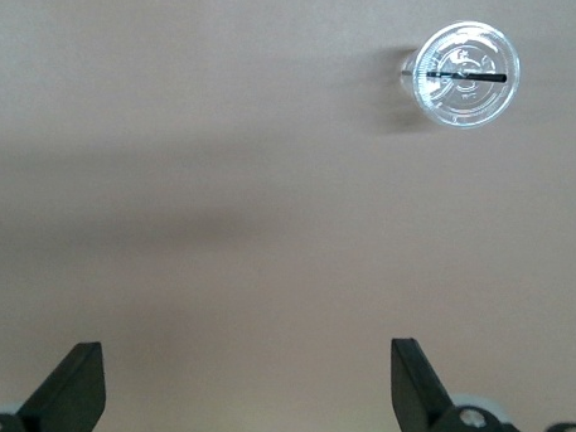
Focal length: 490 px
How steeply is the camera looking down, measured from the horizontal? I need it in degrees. 73
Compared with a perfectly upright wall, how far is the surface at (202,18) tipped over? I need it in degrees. 90
